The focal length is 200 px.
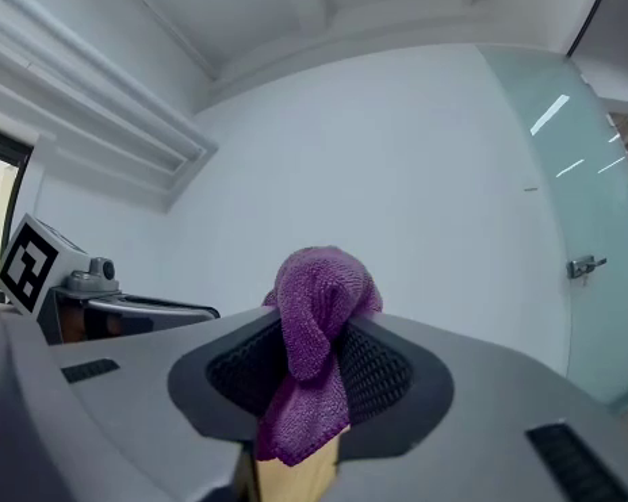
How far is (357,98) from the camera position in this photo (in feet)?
3.156

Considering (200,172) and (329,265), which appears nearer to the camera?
(329,265)

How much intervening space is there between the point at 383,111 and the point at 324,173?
0.491m

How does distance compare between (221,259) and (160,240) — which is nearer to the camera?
(221,259)

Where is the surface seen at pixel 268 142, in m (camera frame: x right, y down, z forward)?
(-0.290, -0.668, 1.141)

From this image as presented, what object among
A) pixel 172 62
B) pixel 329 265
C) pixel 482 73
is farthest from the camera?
pixel 172 62

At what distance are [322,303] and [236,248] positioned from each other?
1173 millimetres

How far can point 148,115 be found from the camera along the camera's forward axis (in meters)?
0.859

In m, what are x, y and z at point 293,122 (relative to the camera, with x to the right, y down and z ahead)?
(-0.134, -0.784, 1.091)

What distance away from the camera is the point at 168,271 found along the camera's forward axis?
1.373 m

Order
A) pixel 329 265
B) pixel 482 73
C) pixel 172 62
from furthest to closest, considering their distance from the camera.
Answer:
pixel 172 62, pixel 482 73, pixel 329 265

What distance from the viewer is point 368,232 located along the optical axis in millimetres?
933

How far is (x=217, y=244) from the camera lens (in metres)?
1.220

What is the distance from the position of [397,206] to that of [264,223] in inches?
27.70

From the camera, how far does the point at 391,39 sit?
1039mm

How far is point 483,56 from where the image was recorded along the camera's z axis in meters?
0.681

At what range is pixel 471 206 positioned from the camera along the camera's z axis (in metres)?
0.777

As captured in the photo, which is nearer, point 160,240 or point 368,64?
point 368,64

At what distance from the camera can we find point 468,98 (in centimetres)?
75.0

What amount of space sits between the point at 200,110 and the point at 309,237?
1787 millimetres

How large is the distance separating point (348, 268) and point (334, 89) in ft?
4.448

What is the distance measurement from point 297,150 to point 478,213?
0.996m

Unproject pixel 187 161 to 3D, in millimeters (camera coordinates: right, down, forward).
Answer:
(-1032, -682, 1386)
